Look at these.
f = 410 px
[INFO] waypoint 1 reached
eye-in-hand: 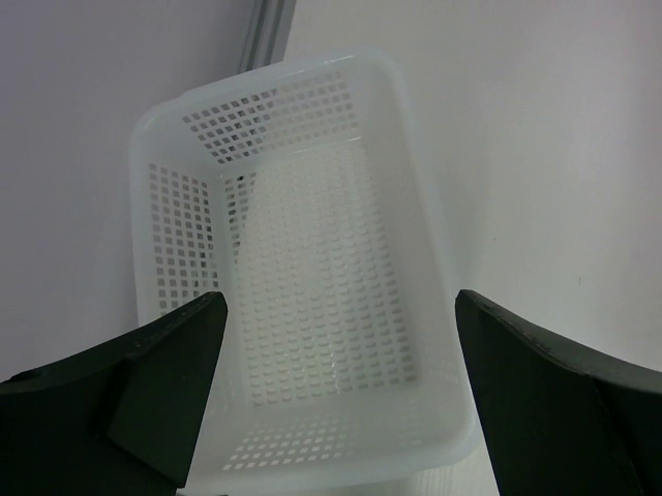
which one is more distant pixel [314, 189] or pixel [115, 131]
pixel [314, 189]
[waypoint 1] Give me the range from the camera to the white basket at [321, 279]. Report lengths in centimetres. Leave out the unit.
42.7
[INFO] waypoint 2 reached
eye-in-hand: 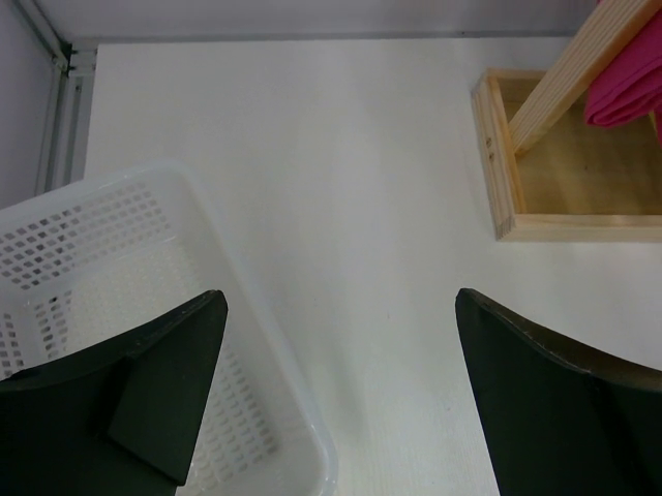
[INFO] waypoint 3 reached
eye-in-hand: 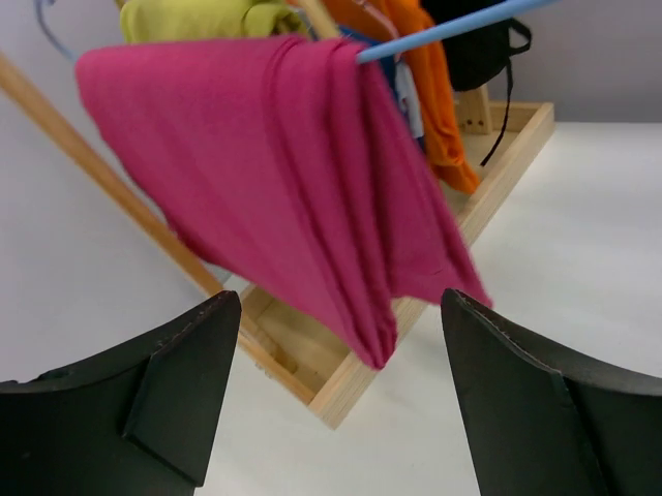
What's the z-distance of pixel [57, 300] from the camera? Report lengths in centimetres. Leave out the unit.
55.8
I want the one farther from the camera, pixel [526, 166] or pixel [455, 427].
pixel [526, 166]
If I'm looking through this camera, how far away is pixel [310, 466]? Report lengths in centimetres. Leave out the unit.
44.2
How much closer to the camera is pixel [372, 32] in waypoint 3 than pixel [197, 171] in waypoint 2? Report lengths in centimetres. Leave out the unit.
17.8
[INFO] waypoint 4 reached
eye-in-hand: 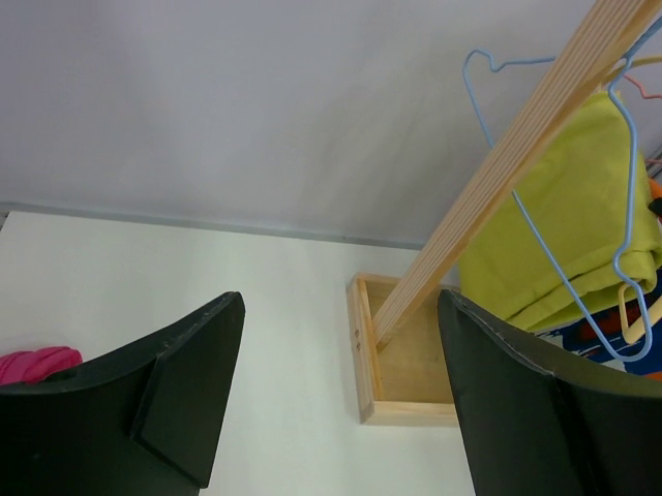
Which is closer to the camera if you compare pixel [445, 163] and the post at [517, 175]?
post at [517, 175]
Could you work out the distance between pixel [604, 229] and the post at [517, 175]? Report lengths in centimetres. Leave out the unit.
12.1
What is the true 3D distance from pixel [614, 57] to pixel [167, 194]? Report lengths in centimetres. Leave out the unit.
61.4
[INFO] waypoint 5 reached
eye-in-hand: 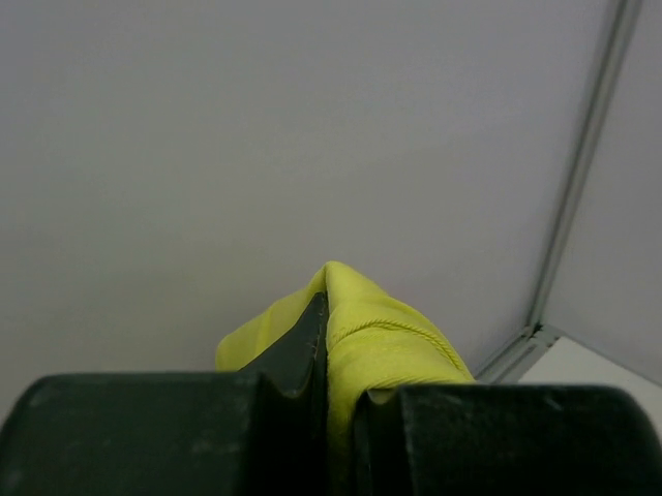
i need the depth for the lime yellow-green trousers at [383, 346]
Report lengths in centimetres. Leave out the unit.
9.1
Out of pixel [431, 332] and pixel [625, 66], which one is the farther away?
pixel [625, 66]
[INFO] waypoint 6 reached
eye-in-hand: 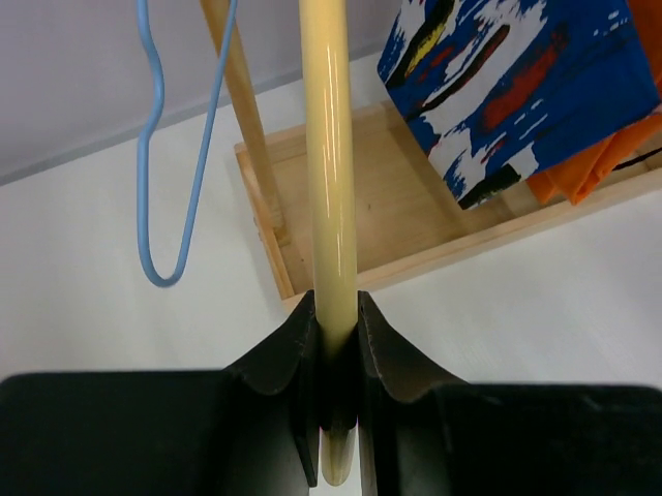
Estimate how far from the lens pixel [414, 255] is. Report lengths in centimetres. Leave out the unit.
47.6
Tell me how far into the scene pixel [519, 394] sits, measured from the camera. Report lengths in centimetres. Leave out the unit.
3.2
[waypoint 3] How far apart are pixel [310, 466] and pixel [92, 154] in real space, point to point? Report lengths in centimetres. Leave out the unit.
37.6
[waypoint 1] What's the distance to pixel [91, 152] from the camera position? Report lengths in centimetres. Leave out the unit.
34.4
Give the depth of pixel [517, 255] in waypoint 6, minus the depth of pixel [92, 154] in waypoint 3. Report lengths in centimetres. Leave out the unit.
22.5
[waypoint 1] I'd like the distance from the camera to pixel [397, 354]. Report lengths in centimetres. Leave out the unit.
39.7
